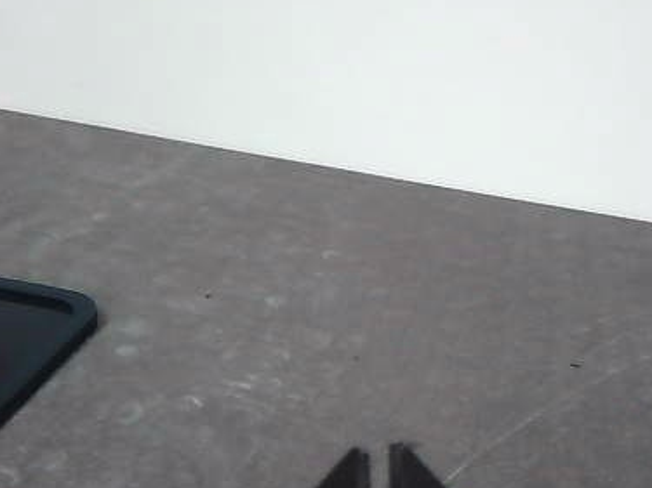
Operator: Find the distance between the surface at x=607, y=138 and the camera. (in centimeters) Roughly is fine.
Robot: roughly 70 cm
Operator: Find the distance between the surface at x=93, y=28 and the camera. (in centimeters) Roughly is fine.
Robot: roughly 76 cm
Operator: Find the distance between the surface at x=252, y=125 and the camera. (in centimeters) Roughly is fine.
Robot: roughly 76 cm
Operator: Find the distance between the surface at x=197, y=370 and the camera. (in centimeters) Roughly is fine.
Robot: roughly 41 cm
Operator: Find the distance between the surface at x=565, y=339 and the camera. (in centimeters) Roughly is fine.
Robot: roughly 48 cm
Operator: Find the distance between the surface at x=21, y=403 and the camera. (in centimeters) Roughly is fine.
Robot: roughly 37 cm
